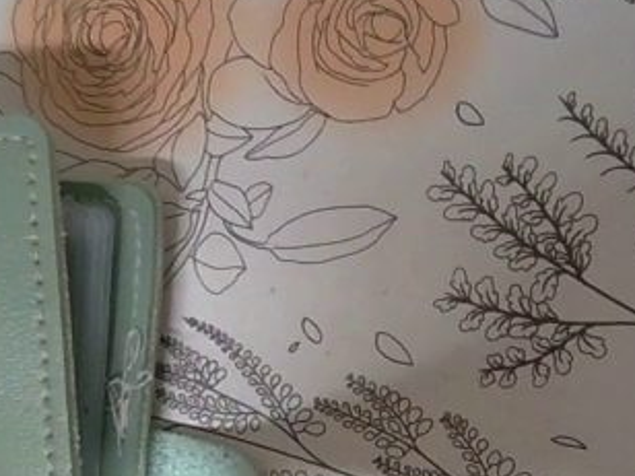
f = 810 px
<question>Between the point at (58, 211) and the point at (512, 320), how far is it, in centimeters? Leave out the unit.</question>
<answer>6.9</answer>
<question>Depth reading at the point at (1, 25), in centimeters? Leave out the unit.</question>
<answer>14.1</answer>
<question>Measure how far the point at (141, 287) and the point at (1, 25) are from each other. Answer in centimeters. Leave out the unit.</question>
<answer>5.4</answer>
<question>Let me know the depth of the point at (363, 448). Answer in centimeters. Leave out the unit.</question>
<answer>12.7</answer>
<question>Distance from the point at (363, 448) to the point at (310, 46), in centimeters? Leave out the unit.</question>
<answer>6.4</answer>
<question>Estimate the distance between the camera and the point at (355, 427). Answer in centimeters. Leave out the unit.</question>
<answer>12.7</answer>
